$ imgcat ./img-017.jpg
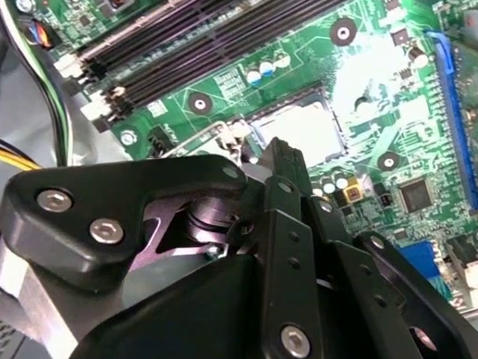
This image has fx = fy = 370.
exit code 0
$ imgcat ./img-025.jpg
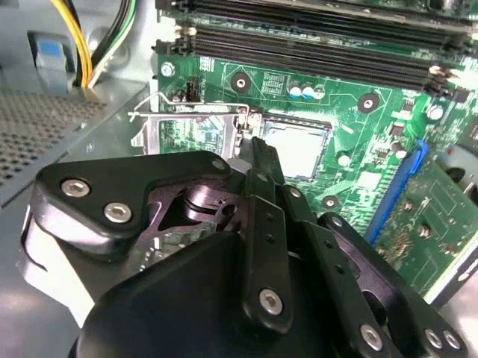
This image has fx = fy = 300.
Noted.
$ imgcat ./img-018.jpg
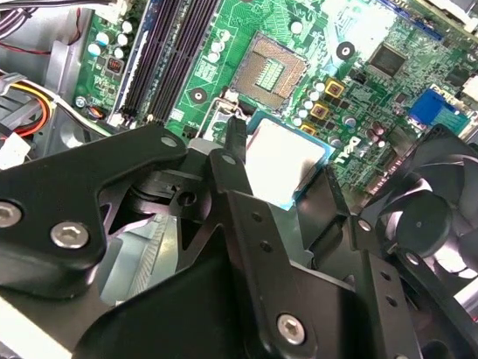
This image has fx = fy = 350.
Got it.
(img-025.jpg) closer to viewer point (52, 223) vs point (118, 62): point (52, 223)
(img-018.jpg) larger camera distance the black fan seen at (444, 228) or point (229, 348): the black fan seen at (444, 228)
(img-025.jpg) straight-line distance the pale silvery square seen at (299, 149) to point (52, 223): 15 centimetres
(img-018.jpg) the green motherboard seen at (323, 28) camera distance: 22 centimetres
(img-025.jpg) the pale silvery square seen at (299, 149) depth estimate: 19 centimetres
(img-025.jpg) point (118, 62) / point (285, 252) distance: 16 centimetres
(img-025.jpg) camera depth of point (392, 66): 16 centimetres
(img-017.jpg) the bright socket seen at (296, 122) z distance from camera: 18 centimetres
